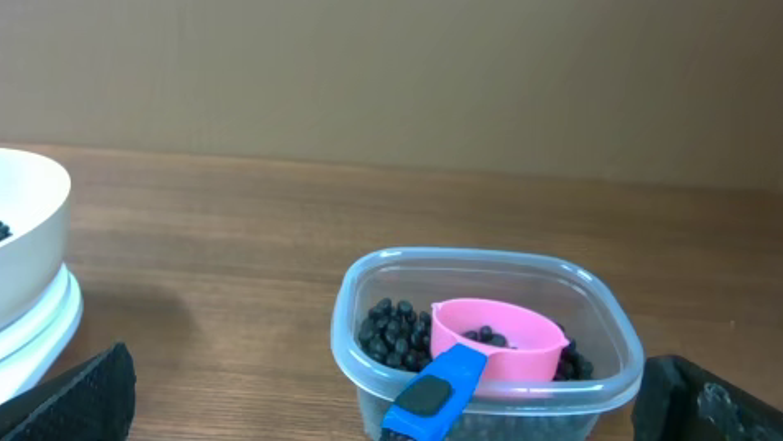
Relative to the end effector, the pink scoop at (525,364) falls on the right.
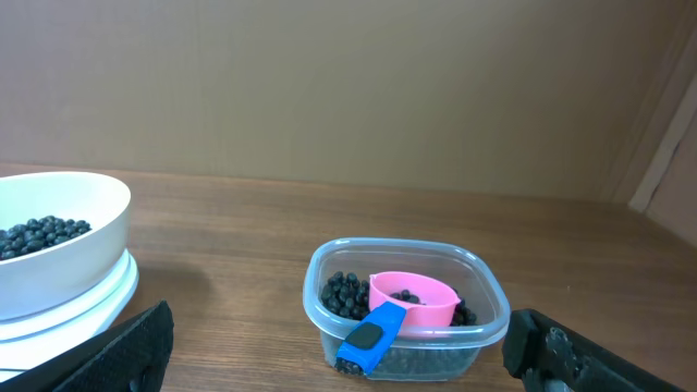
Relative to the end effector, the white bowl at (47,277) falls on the left.
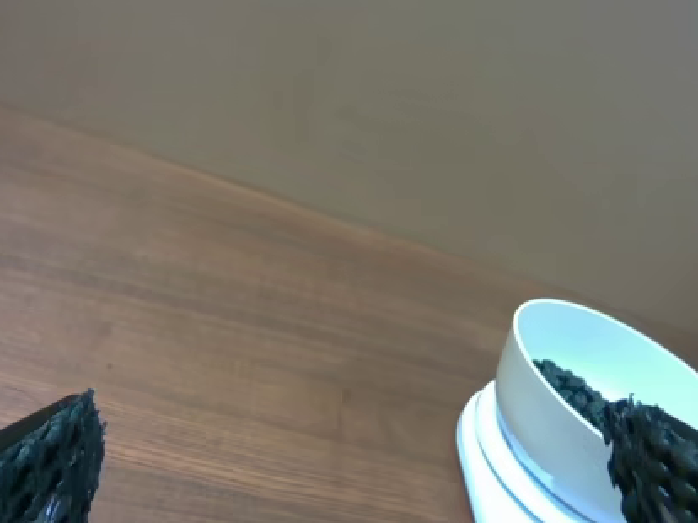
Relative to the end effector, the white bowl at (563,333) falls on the right.
